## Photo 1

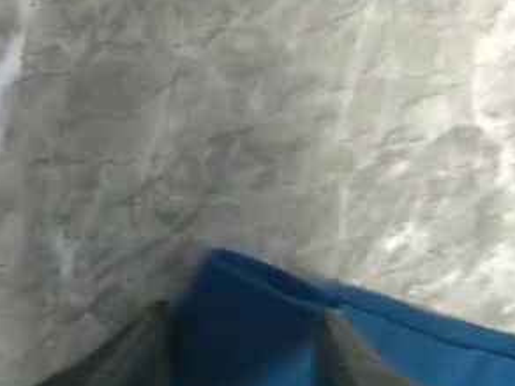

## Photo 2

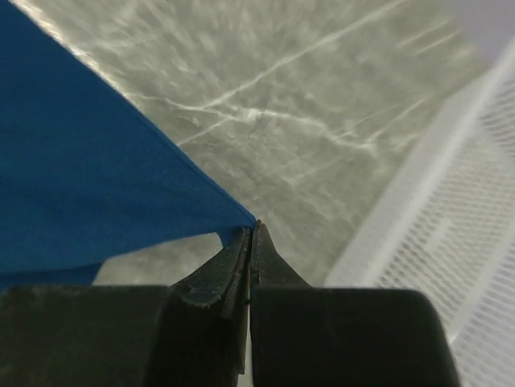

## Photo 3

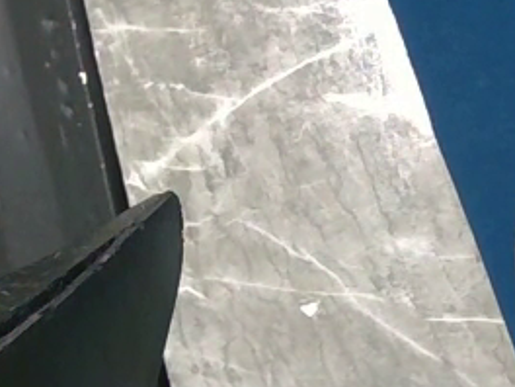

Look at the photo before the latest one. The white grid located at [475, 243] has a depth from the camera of 40 cm.
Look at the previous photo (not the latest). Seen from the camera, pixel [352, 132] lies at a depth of 35 cm.
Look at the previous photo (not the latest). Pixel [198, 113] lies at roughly 30 cm from the camera.
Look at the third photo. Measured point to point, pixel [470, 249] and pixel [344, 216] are 5 cm apart.
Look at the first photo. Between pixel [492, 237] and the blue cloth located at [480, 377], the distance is 4 cm.
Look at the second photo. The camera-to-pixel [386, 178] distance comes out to 36 cm.
